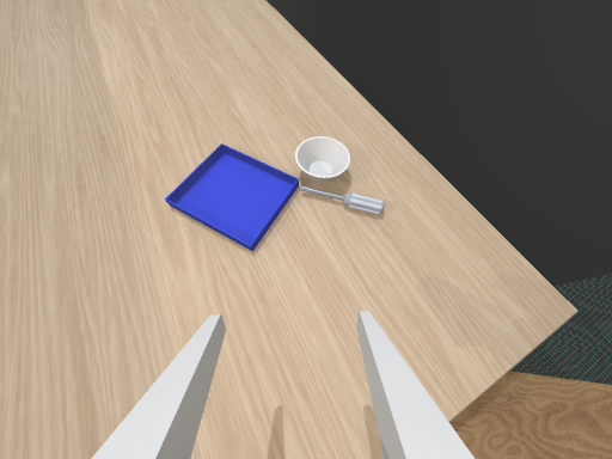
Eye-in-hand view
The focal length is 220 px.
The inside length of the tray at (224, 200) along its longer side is 15.5 centimeters.
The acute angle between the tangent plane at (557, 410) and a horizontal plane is 90°.
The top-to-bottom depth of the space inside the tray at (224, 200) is 1.7 centimeters.
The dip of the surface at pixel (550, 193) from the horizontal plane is 90°.
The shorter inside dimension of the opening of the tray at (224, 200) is 13.5 centimeters.
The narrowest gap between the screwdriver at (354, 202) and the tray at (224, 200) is 0.9 centimeters.
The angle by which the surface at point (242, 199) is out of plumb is 90°.
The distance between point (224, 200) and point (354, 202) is 21.2 centimeters.
